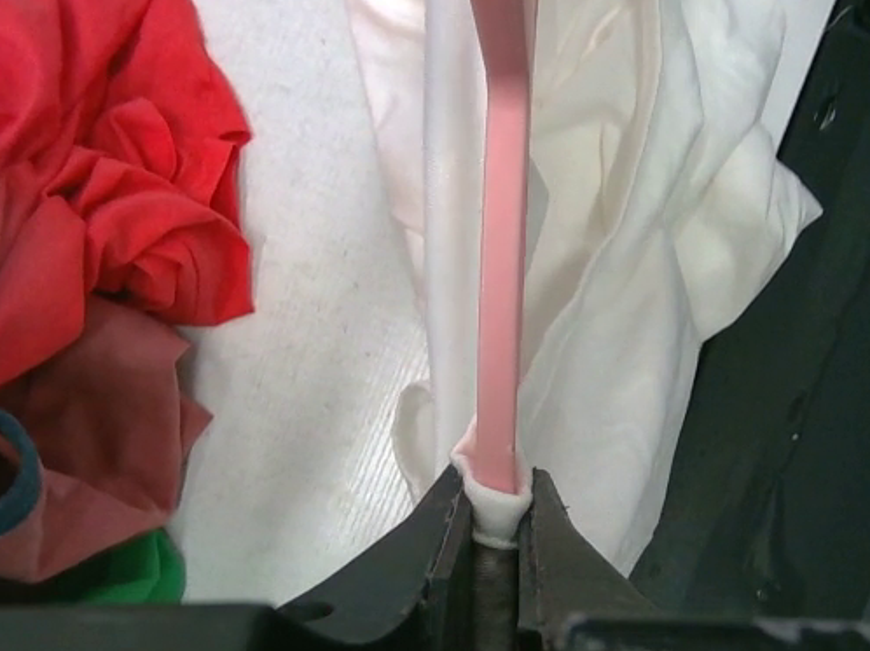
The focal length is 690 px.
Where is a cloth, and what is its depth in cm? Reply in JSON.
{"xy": [112, 426], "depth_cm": 34.9}
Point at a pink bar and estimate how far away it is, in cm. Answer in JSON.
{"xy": [504, 4], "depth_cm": 9.7}
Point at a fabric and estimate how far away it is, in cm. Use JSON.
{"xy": [668, 212], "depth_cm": 33.0}
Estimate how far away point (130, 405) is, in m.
0.344
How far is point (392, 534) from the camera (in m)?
0.101
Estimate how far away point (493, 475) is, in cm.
12.0
